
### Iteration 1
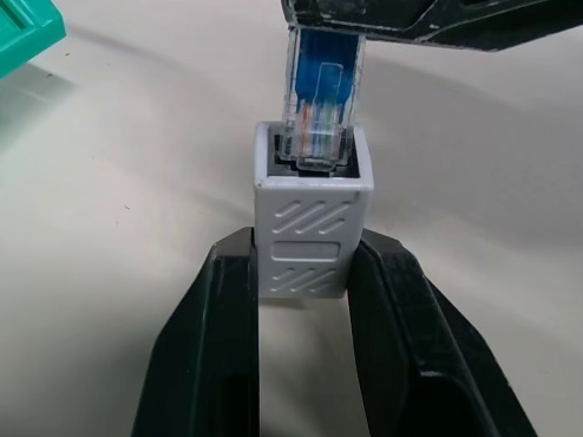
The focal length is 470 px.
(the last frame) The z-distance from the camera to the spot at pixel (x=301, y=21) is 69 millimetres.

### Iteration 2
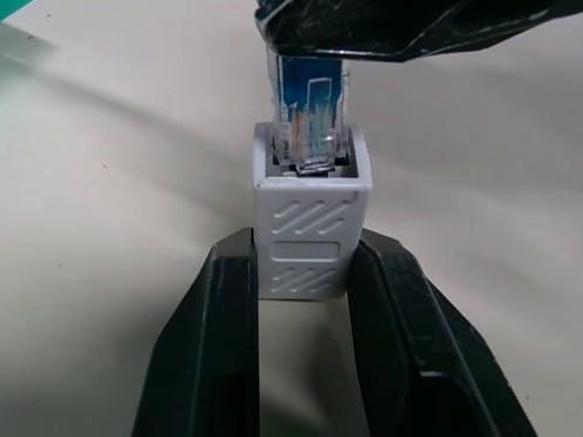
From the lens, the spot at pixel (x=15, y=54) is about 157 millimetres away.
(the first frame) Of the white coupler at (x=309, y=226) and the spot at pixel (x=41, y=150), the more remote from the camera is the spot at pixel (x=41, y=150).
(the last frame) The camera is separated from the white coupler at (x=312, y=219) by 84 millimetres.
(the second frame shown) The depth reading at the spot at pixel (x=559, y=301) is 108 millimetres.
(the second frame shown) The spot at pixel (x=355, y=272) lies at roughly 90 millimetres from the camera.
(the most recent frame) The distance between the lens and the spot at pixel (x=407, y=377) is 62 millimetres.
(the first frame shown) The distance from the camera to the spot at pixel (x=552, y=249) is 131 millimetres.
